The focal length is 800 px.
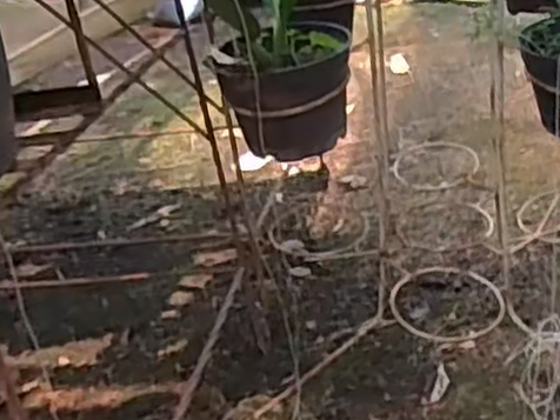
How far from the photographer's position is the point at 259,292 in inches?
51.35

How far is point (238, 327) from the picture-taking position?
128.3 cm

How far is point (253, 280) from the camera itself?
4.312 feet

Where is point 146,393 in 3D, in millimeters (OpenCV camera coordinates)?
(-177, 256, 1218)

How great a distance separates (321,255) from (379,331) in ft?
0.854

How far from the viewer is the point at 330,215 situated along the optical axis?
61.12 inches

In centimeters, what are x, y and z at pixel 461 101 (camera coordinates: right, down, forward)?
(44.4, -26.3, 190.4)

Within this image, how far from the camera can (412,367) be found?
1.154 m

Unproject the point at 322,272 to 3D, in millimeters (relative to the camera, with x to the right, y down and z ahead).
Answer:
(81, 106, 1410)

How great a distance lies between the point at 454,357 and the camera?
45.35 inches

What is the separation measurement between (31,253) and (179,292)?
393 millimetres

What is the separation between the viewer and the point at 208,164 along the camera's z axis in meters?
1.969

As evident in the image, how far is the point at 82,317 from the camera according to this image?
1451 millimetres

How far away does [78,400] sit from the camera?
1.232m

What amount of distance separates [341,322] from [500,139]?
0.652 m
